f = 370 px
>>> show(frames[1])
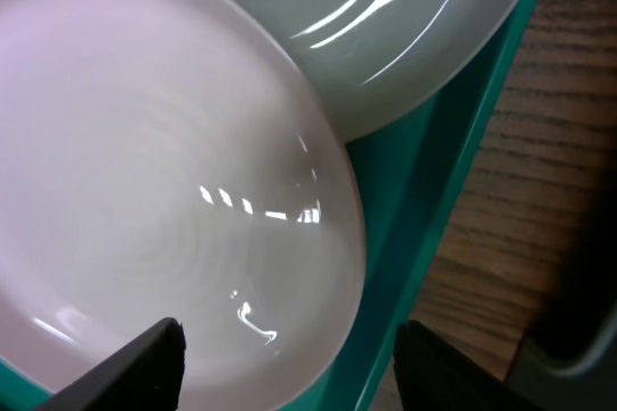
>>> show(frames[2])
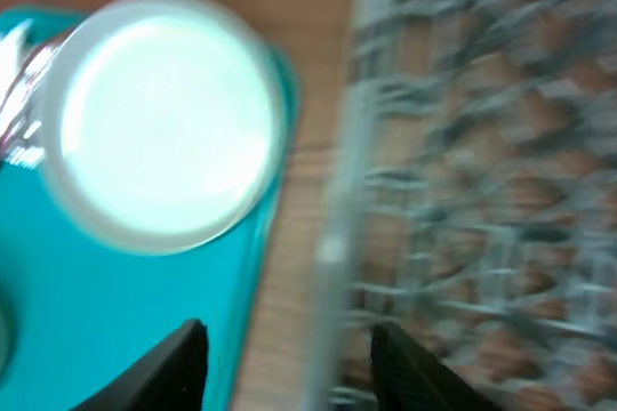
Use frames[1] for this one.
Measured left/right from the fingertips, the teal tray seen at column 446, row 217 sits 5.6 centimetres right.
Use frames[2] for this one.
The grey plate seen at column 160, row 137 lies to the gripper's left.
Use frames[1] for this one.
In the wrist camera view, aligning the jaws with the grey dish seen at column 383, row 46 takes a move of 3.4 centimetres right and 6.8 centimetres up.
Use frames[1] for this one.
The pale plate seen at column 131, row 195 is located 10.1 centimetres from the end effector's fingertips.
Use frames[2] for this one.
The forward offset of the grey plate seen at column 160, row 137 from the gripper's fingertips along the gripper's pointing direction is 21.6 centimetres.
